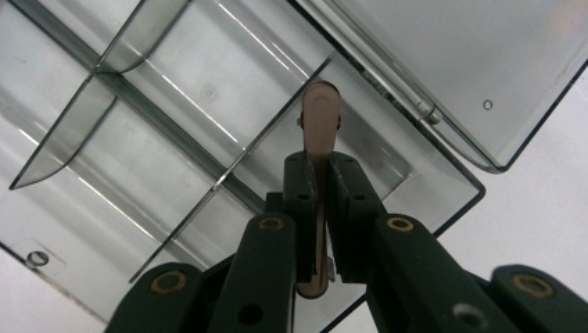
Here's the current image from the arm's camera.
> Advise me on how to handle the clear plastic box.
Gently, as the plastic may crack.
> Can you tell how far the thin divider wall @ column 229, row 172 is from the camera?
13.5 centimeters
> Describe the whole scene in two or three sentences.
Dark gripper fingers hold a slim, brownish object with rounded ends over a clear plastic box. The box is split into compartments by thin see-through walls, and its clear lid appears to be open at the upper right. Everything rests on a pale surface.
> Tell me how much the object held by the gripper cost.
Can't tell from the photo.
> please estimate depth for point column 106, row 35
12.3 centimeters
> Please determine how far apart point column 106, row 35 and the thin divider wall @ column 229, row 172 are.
7.6 centimeters
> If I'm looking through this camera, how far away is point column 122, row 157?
13.6 centimeters
